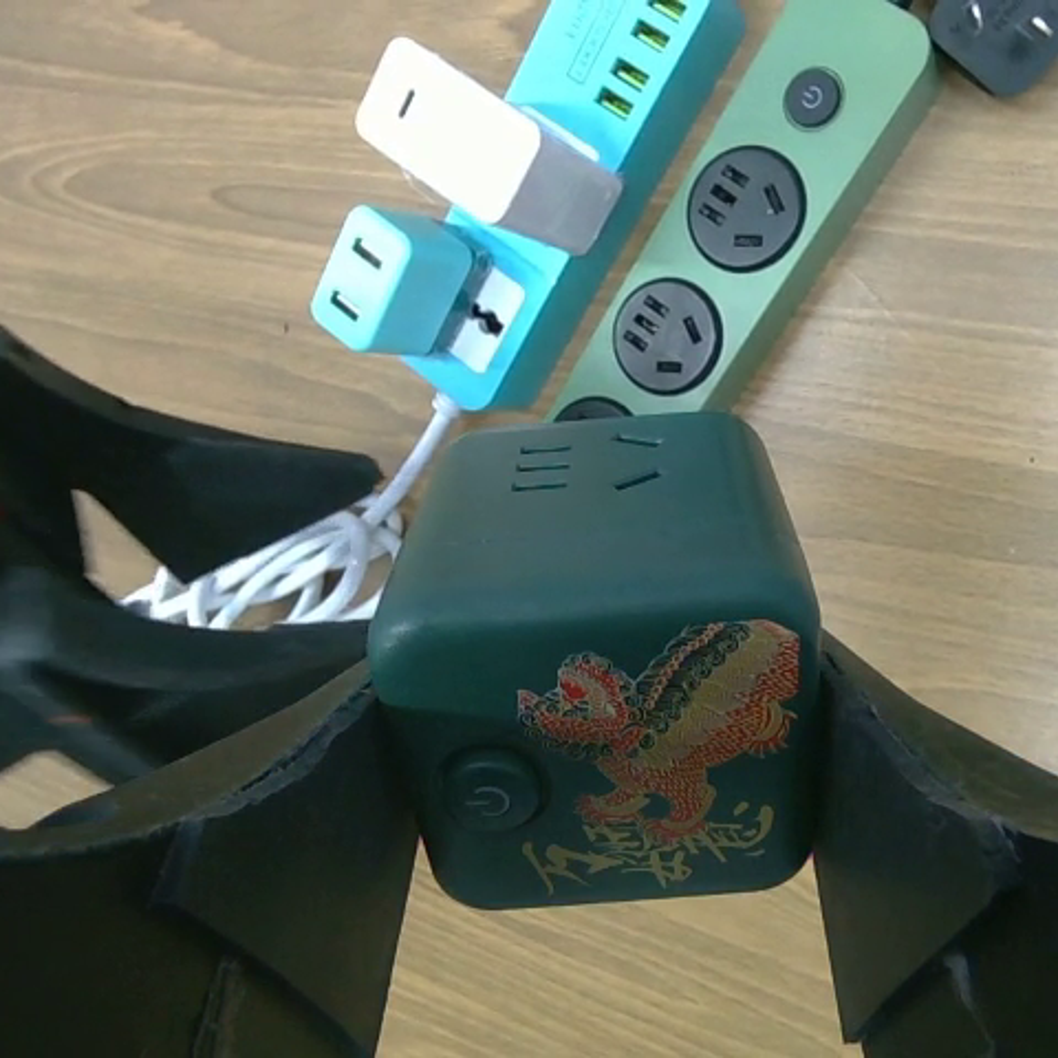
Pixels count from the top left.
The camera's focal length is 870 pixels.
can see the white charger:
Yes.
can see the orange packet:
No.
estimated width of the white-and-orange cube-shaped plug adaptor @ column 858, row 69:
No white-and-orange cube-shaped plug adaptor in view.
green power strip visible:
Yes.
